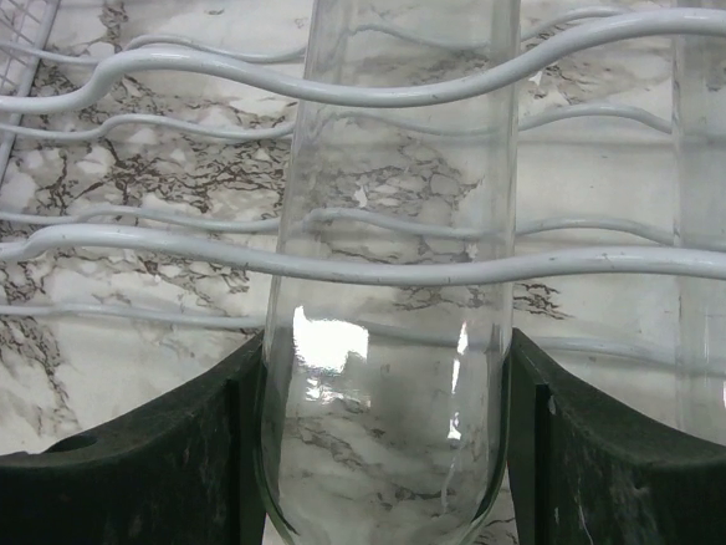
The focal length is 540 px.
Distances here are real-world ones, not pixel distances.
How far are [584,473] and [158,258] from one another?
8.26 inches

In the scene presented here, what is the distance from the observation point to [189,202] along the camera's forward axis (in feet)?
0.790

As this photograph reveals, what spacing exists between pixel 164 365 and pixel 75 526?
17.4 centimetres

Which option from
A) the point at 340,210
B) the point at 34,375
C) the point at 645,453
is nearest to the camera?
the point at 645,453

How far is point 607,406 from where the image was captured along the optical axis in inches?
3.47

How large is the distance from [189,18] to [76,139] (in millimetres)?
80

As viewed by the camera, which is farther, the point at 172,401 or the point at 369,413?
the point at 369,413

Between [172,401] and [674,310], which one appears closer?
[172,401]

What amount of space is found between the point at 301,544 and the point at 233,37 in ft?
0.729

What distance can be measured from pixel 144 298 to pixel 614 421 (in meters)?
0.202

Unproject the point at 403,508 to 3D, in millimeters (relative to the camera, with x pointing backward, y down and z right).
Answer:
(-135, 59, 10)

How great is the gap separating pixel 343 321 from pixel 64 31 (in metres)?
0.254

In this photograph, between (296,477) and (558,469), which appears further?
(296,477)

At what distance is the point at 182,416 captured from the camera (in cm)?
8.9

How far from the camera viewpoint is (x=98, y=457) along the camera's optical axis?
0.067 m

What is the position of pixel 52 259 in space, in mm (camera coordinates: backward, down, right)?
(-254, -6, -138)

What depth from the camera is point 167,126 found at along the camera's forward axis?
255 millimetres

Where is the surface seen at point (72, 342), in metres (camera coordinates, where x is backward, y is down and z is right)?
(-0.239, 0.030, -0.122)

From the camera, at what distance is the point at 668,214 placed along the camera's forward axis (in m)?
0.180

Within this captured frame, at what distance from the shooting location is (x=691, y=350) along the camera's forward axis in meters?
0.166

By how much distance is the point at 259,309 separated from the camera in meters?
0.217

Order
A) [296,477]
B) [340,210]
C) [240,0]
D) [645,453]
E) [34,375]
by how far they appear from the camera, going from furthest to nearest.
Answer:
[240,0] → [34,375] → [340,210] → [296,477] → [645,453]

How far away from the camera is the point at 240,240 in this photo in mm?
228
